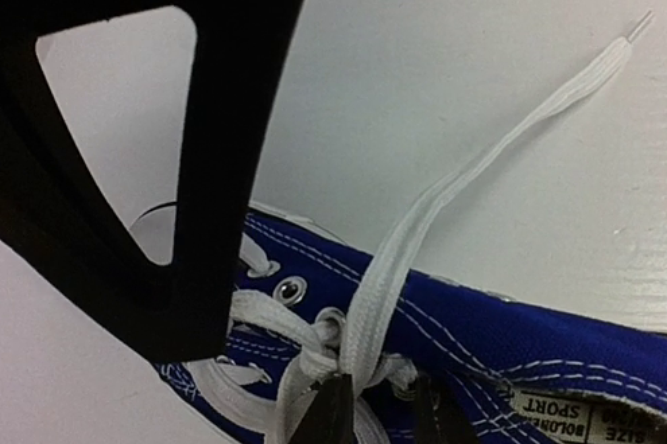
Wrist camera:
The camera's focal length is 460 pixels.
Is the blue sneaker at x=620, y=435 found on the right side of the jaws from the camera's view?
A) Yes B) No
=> A
